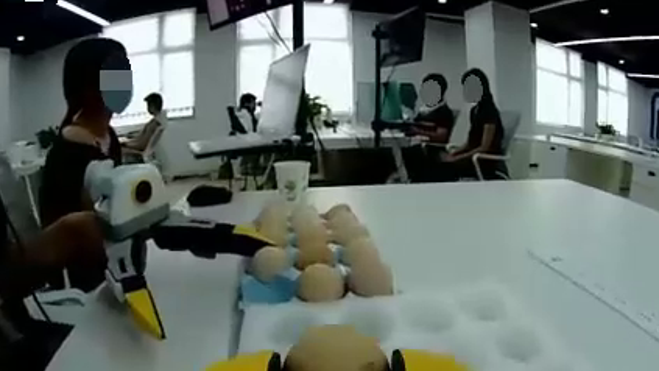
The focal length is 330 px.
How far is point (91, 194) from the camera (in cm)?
26.5
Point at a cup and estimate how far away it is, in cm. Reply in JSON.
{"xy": [290, 172], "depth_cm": 62.8}
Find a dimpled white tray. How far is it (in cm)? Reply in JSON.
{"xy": [474, 331], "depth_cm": 22.1}
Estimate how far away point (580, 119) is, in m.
5.164
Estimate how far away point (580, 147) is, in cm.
237.3
